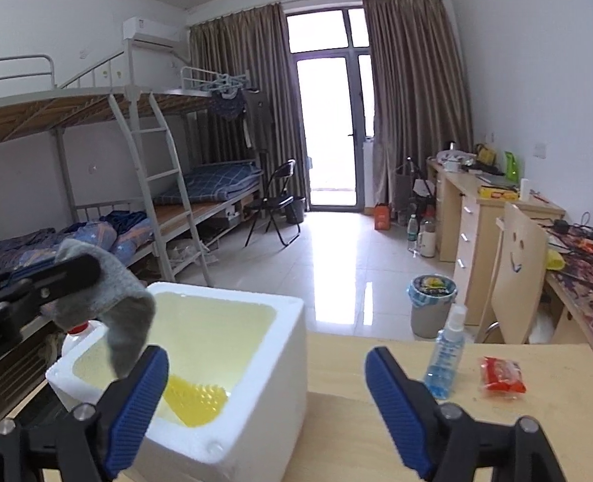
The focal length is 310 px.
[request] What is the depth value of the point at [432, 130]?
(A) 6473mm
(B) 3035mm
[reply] (B)
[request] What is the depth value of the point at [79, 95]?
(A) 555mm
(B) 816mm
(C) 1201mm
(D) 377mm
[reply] (C)
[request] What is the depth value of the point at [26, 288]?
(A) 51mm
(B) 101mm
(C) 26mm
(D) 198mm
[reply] (B)
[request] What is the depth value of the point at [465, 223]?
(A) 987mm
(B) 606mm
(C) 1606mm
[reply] (C)
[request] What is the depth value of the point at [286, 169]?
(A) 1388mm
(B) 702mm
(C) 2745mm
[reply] (C)
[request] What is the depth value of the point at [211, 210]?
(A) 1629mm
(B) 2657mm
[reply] (B)
